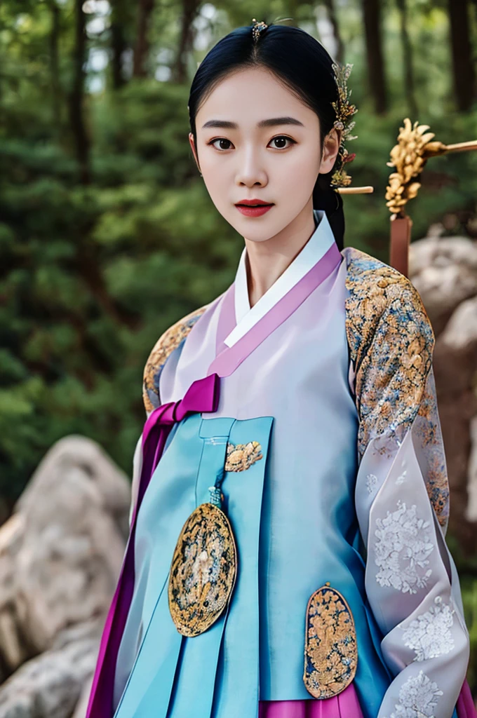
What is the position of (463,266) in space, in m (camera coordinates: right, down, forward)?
(1.17, -0.48, 4.11)

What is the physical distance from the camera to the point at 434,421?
1.43 meters

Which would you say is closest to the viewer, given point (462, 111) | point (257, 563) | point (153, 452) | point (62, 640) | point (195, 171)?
point (257, 563)

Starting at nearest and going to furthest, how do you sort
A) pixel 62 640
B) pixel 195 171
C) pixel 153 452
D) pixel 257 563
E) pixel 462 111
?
pixel 257 563 < pixel 153 452 < pixel 62 640 < pixel 462 111 < pixel 195 171

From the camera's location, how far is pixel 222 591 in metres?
1.35

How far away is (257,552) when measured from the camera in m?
1.33

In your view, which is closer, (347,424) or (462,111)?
(347,424)

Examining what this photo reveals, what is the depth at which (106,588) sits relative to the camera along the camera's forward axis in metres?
3.59

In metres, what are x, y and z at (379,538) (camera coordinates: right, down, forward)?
(0.24, 0.30, 1.33)

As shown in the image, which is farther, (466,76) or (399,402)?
(466,76)

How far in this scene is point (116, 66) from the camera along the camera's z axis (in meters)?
6.57

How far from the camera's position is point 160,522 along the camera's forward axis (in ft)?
4.99

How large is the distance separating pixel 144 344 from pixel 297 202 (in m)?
4.09

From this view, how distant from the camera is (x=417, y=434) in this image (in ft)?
4.56

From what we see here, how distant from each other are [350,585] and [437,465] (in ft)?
0.89

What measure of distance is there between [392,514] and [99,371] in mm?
4754

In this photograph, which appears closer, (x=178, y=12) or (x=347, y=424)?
(x=347, y=424)

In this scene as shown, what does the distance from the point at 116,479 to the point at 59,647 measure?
32.4 inches

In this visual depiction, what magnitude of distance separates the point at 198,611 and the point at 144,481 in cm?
36

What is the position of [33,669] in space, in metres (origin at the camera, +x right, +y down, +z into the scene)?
(-0.83, 1.25, 3.19)

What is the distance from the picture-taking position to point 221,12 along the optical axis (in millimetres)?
6145

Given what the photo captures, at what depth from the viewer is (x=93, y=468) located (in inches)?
151

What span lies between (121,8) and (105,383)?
2.96m
